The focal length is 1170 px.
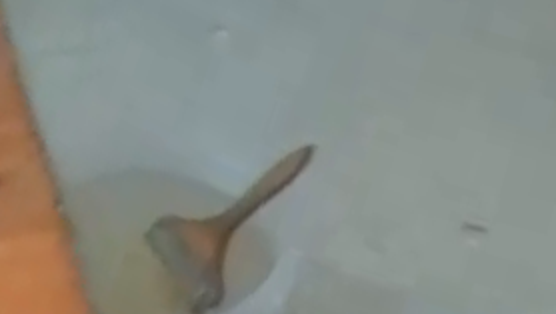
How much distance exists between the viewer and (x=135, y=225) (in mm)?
1263

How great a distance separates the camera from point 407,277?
1649 millimetres

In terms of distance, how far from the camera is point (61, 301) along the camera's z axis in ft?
1.800

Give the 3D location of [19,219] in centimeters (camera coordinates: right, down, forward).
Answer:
(-12.9, 3.1, 58.8)

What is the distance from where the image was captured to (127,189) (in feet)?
4.126

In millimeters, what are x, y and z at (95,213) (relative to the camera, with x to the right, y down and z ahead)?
(-195, 60, 1255)

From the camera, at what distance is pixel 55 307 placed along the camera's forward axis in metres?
0.544

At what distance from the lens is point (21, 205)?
59.7 centimetres

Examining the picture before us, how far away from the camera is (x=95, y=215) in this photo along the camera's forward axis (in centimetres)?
125.5

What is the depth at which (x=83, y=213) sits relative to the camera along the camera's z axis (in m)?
1.260

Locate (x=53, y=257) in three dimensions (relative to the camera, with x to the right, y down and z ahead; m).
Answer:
(-0.108, 0.048, 0.567)

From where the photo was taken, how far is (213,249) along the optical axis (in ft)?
3.658

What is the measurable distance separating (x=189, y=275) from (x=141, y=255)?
0.155m
